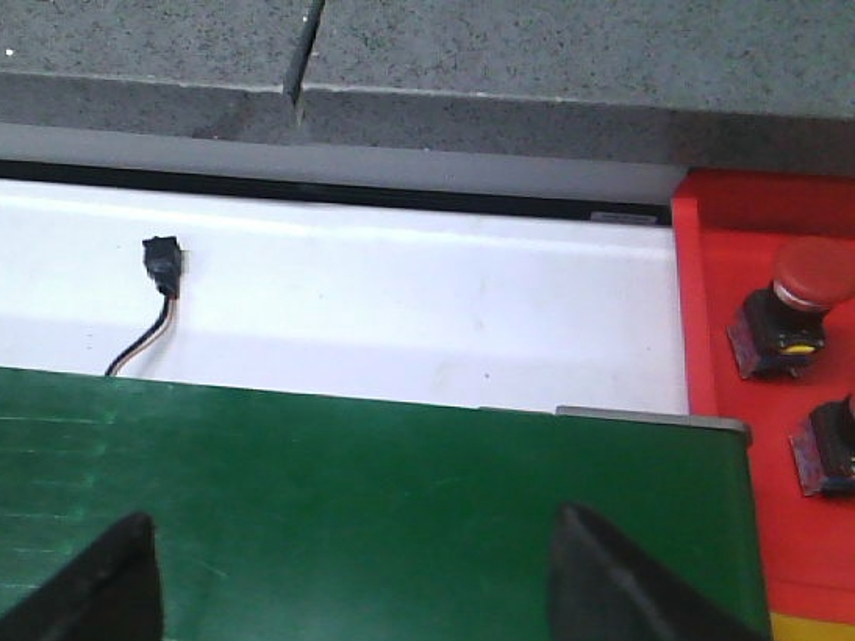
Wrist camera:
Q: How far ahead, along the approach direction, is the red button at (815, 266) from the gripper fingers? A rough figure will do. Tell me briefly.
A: Roughly 250 millimeters.
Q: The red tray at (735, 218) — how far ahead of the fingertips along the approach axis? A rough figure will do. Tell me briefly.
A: About 356 millimeters along the axis.
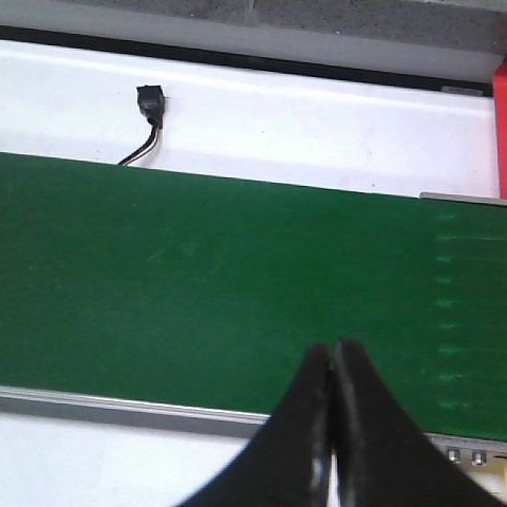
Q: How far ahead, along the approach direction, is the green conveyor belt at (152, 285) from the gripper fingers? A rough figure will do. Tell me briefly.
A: Roughly 175 millimeters.
